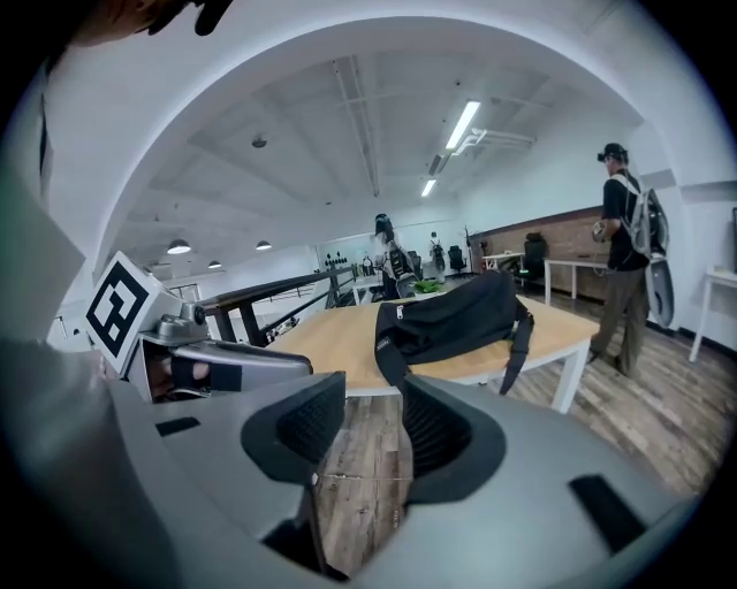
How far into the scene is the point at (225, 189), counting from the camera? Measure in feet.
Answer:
10.2 feet
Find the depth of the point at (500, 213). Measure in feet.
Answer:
10.8 feet
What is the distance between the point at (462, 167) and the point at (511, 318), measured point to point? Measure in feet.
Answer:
15.6 feet
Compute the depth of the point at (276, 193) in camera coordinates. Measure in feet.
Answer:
14.0 feet
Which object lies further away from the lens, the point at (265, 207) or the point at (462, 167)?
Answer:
The point at (265, 207)
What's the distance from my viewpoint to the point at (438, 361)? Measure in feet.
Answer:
1.3 feet
